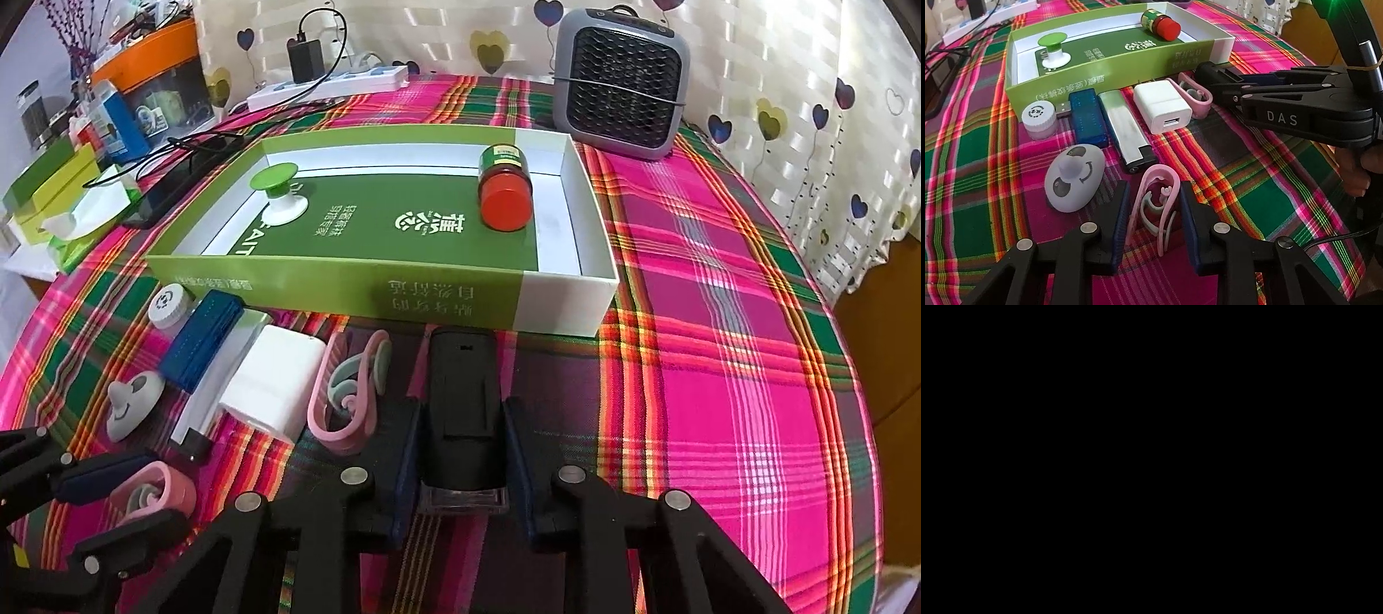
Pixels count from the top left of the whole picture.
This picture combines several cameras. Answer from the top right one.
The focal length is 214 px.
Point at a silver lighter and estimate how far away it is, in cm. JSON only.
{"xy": [1126, 136], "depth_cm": 14.4}
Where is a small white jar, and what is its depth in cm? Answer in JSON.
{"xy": [1039, 118], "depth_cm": 13.6}
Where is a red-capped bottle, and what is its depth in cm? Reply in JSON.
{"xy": [1162, 24], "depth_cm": 24.4}
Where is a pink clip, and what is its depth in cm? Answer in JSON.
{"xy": [1155, 208], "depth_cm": 10.7}
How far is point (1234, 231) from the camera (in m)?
0.072
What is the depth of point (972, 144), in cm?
13.4
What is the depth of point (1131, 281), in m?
0.091
